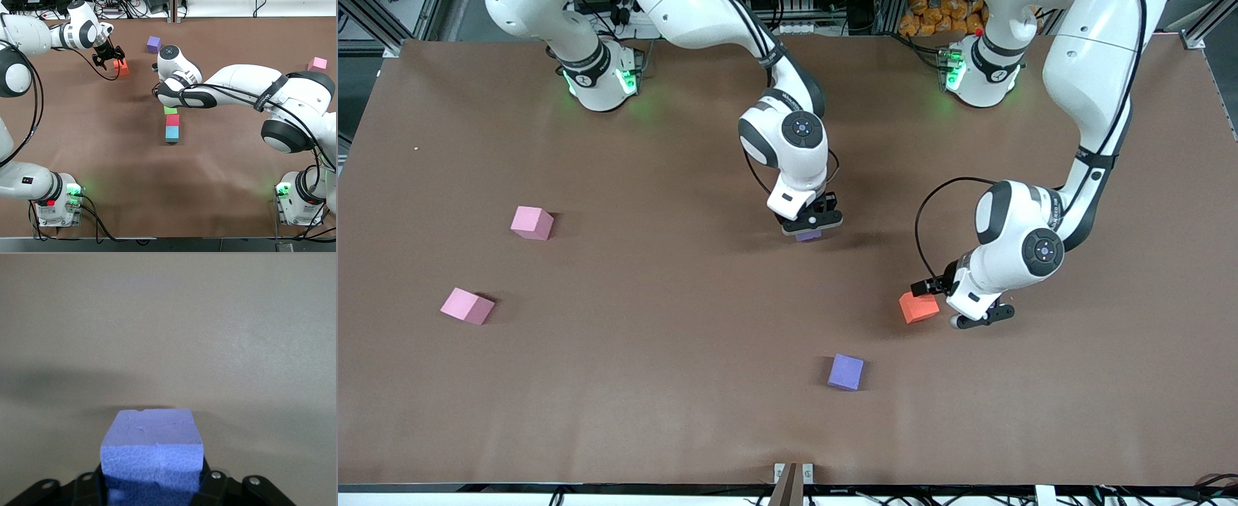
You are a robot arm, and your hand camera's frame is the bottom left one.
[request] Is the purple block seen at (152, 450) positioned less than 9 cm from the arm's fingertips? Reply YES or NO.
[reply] YES
